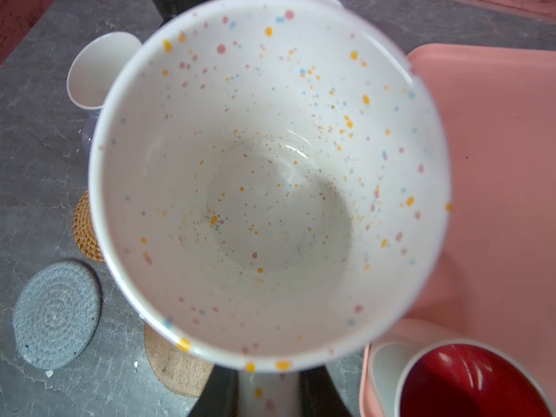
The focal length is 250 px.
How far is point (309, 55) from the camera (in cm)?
7.7
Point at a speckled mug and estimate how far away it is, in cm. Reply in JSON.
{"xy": [269, 176], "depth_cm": 12.3}
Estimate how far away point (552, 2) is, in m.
0.292
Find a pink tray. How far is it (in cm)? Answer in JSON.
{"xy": [521, 287], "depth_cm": 21.6}
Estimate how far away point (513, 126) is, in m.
0.253
